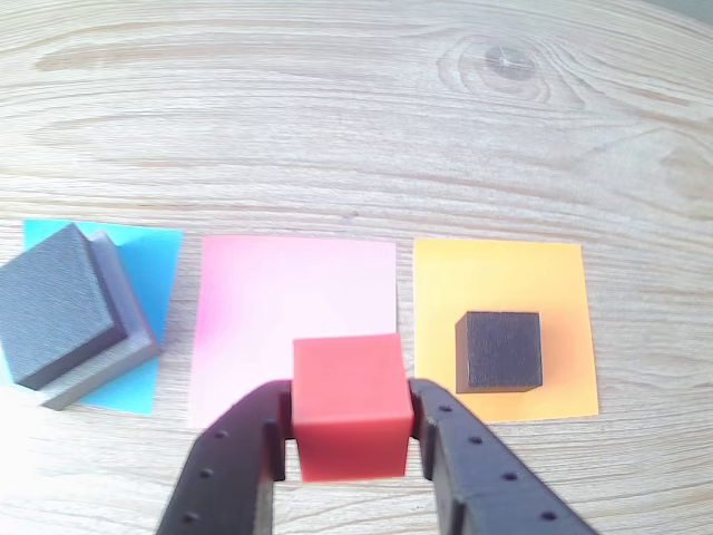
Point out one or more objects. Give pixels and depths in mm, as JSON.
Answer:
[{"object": "pink square", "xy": [294, 324], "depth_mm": 282}]

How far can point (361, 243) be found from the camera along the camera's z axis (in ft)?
0.988

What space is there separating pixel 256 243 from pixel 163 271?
0.060 meters

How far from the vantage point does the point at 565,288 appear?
0.964 ft

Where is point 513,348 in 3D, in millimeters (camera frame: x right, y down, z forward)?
(87, 50, 250)

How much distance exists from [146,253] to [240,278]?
0.062 metres

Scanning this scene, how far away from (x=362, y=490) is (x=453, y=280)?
0.134 meters

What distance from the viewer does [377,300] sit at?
0.288m

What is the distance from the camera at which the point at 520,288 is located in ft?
0.963

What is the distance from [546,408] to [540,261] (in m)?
0.092

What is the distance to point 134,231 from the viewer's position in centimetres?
29.9

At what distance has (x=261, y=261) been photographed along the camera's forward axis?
0.972ft

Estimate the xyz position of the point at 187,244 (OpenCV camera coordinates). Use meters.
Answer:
(-0.096, -0.005, 0.296)

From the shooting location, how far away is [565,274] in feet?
0.974

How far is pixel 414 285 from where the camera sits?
29.4cm
